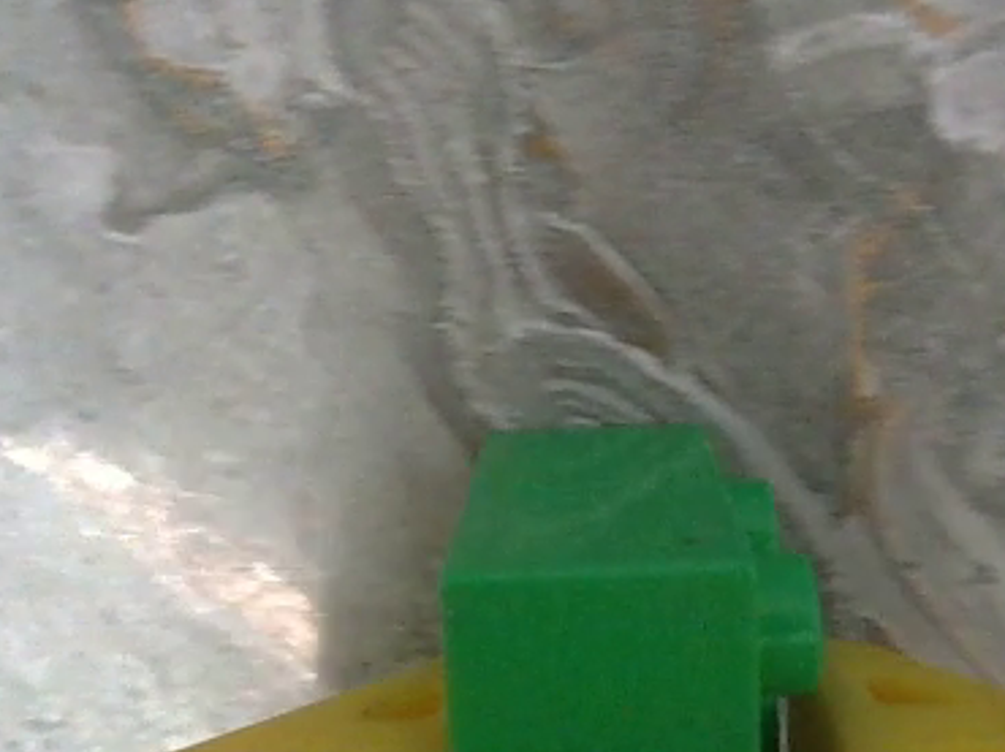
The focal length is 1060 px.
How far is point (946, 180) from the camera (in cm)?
9.2
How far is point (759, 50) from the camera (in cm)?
9.0
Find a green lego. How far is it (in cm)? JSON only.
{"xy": [604, 674], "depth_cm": 6.6}
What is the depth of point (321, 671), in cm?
9.7
